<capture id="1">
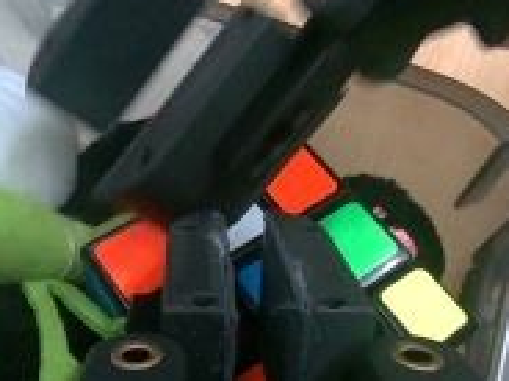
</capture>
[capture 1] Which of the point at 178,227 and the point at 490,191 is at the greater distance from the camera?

the point at 490,191

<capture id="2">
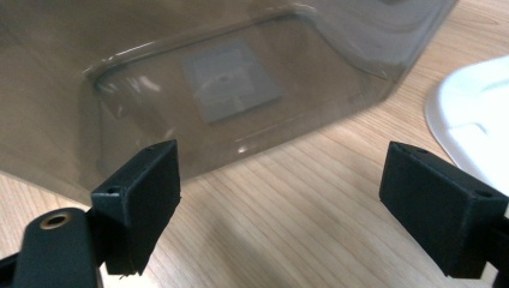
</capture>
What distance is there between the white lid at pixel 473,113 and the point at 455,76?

2.7 centimeters

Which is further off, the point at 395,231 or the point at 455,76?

the point at 455,76

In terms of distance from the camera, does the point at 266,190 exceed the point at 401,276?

yep

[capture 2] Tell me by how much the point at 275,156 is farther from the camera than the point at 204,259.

2.7 centimeters

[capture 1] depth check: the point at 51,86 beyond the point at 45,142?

nope

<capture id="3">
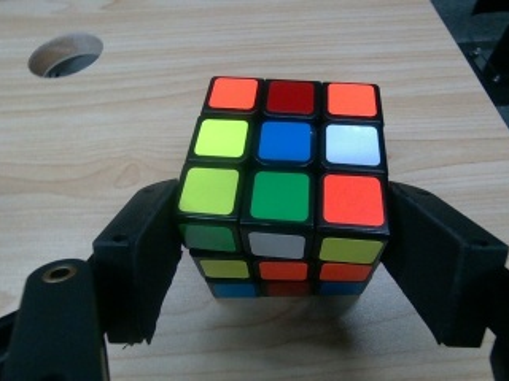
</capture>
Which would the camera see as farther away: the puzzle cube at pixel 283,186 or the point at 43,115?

the point at 43,115

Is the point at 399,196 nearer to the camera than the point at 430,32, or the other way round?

the point at 399,196

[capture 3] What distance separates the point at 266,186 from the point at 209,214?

1.6 centimeters

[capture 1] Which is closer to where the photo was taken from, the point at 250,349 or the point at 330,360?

the point at 330,360

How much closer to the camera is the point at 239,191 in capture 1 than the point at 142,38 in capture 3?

14.0 centimeters

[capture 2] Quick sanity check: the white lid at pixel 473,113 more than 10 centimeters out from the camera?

yep

